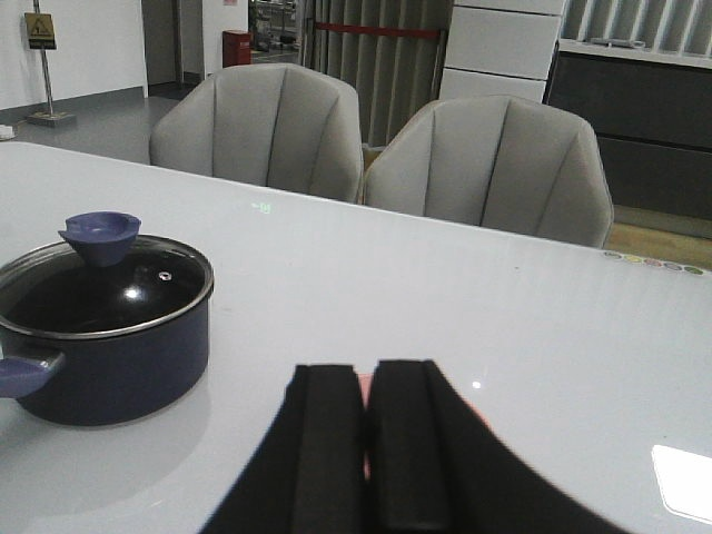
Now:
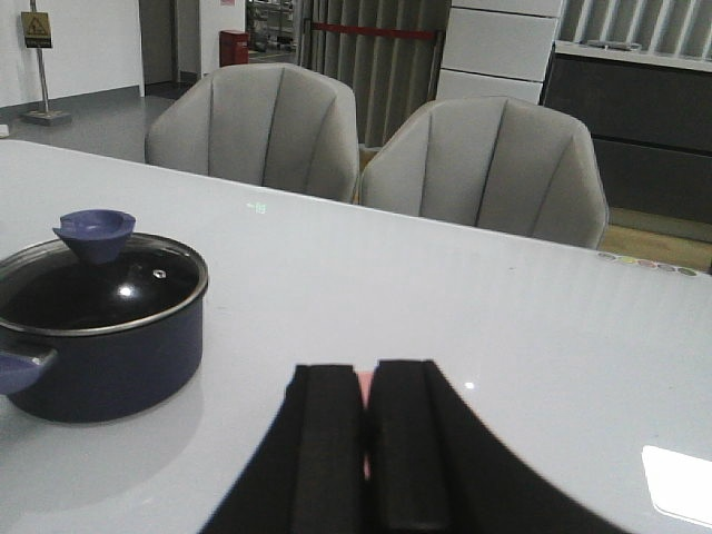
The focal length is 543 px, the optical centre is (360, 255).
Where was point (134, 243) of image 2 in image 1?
[139, 245]
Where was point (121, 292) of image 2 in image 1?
[128, 294]
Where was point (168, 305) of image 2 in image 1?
[175, 307]
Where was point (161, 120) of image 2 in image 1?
[165, 121]
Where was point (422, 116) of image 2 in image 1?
[425, 115]
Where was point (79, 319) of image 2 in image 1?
[86, 322]
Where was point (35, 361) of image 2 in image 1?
[43, 364]
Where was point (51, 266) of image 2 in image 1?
[58, 269]
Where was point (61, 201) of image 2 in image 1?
[67, 204]
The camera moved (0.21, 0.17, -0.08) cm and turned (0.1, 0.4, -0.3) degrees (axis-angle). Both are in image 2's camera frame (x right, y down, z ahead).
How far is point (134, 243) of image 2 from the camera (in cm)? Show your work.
Match in image 1: (139, 245)
Lens distortion: small
Without the rotation = (139, 245) rotated by (-0.1, -0.4, 0.3) degrees = (135, 245)
Shift in y = 245 − 243 = 2 px, too small to triangulate
Depth ≈ 53.3 cm
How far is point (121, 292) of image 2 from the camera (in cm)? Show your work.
Match in image 1: (128, 294)
Lens distortion: small
Without the rotation = (128, 294) rotated by (-0.1, -0.4, 0.3) degrees = (123, 294)
Shift in x = 123 − 121 = 2 px, too small to triangulate
Depth ≈ 43.2 cm
